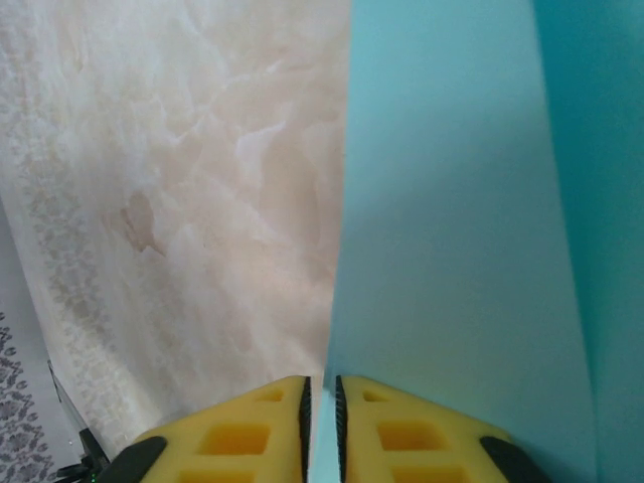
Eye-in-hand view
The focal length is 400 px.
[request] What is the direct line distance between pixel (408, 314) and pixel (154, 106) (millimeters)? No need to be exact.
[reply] 111
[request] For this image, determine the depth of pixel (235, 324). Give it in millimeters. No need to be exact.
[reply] 132
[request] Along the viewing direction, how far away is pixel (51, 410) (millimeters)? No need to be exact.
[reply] 649
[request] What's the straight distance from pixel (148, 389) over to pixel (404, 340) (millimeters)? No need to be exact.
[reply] 206
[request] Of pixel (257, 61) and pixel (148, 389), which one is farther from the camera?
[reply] pixel (148, 389)
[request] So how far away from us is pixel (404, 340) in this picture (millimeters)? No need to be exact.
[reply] 81
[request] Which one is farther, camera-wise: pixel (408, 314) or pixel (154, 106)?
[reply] pixel (154, 106)
